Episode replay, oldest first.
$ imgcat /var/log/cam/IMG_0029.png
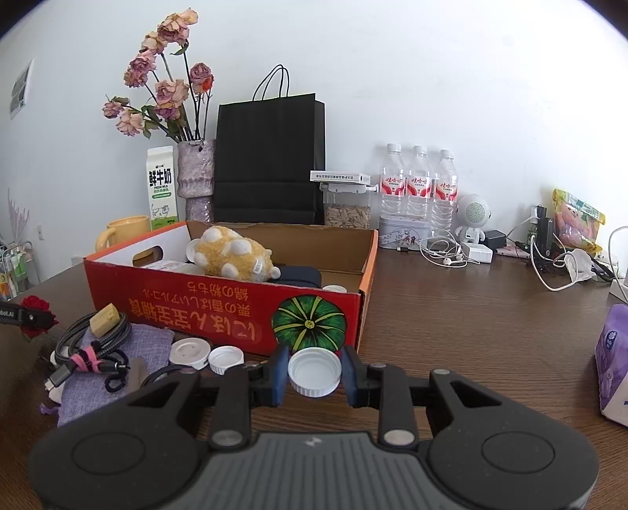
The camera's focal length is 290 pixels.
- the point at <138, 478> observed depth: 3.8 cm
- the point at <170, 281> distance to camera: 23.8 cm
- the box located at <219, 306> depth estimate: 23.4 cm
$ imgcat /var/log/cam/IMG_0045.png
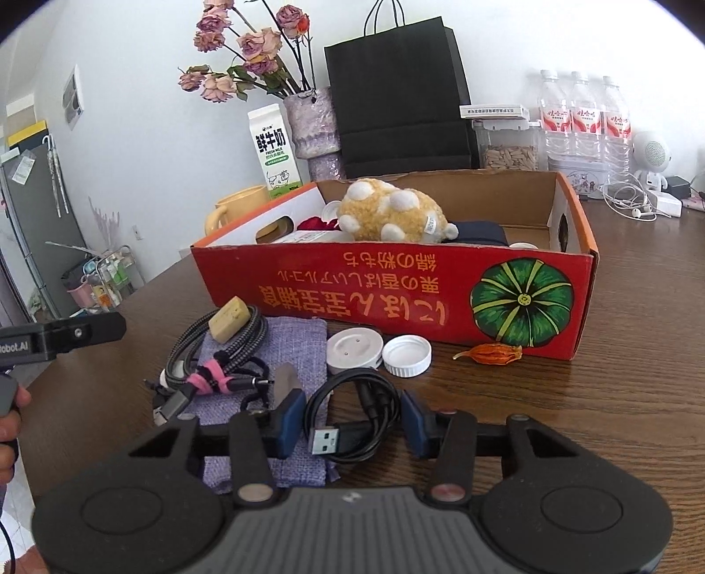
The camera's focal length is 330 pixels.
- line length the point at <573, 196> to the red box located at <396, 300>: 16.5 cm
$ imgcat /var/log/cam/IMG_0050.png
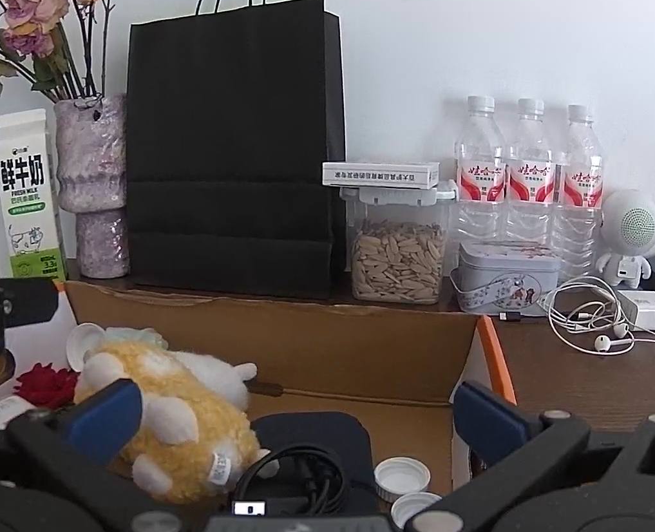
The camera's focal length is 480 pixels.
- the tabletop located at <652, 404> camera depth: 29.5 cm
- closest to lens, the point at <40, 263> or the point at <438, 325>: The point at <438, 325>
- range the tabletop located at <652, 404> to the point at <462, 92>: 41.2 cm
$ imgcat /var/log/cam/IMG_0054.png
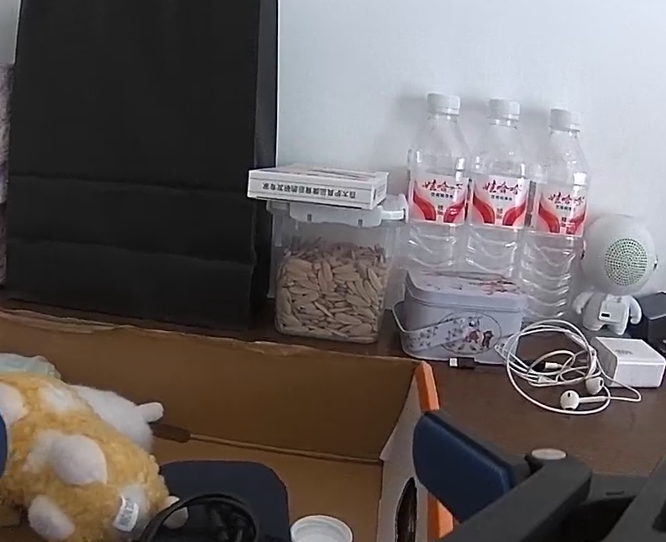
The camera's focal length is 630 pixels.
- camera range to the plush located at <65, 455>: 21.4 cm
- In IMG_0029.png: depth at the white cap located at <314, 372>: 12.5 cm
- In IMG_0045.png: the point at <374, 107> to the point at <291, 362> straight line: 52.9 cm
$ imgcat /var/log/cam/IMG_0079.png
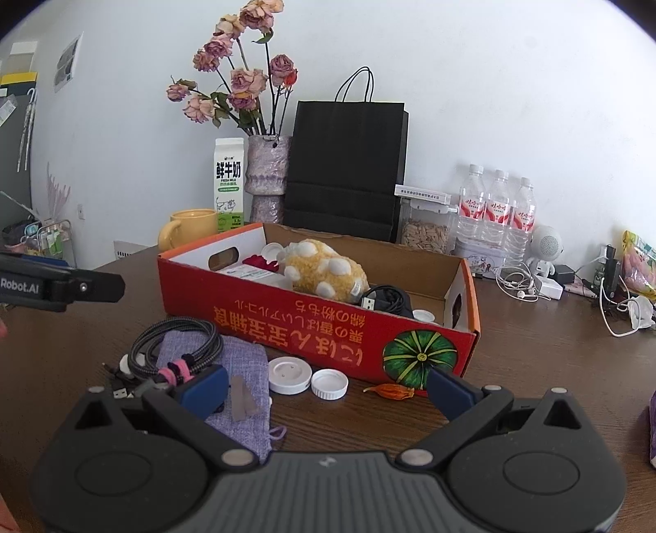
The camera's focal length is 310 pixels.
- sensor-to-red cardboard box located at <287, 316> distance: 25.7 cm
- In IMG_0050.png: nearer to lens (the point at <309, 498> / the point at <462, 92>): The point at <309, 498>
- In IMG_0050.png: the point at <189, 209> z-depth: 53.5 cm
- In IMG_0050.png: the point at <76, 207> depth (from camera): 54.7 cm
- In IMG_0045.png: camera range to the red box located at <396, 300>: 20.3 cm
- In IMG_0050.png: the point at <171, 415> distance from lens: 18.0 cm
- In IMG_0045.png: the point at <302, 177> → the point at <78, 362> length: 59.2 cm
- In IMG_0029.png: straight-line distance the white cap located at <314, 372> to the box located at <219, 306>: 13.6 cm
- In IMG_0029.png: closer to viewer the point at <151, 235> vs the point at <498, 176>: The point at <151, 235>
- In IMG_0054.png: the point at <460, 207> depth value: 59.3 cm
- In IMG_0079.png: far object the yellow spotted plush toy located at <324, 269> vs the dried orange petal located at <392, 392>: The yellow spotted plush toy
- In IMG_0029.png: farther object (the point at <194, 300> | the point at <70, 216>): The point at <70, 216>
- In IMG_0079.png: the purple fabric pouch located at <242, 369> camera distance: 23.6 cm
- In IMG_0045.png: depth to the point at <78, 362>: 31.0 cm
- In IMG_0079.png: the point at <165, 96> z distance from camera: 80.2 cm
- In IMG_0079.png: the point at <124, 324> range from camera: 30.0 cm
